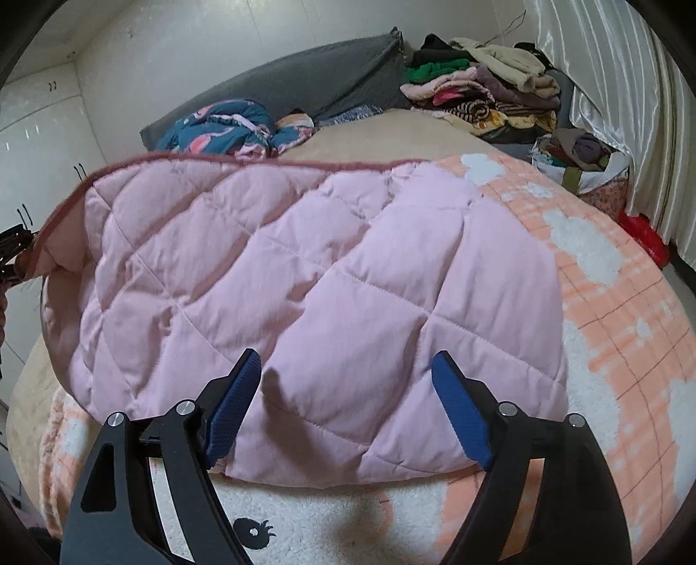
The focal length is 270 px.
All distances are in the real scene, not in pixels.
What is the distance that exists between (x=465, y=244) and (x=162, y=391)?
0.19m

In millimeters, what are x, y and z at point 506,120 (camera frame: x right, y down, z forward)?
(846, -875, 1025)

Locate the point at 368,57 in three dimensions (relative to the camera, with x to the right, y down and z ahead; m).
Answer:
(0.148, -1.550, 1.312)

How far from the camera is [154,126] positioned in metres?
1.51

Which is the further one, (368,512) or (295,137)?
(295,137)

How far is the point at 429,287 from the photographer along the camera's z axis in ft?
0.42

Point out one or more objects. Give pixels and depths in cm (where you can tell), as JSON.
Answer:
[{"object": "pink quilted jacket", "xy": [304, 283], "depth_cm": 14.0}, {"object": "full basket", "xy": [578, 160]}, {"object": "orange-and-white blanket", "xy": [609, 283]}]

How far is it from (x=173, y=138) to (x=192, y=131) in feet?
1.21

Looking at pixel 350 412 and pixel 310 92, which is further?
pixel 310 92

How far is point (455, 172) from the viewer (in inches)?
18.38

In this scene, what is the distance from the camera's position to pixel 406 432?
10.7cm

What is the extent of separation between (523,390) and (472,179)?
43.1 centimetres

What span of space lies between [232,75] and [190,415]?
2.36 metres

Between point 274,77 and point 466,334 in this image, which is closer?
point 466,334

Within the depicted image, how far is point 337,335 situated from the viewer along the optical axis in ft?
0.40

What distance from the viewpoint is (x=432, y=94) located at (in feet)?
3.61

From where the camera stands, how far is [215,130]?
98.7 centimetres

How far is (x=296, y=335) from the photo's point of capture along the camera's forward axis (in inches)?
4.94
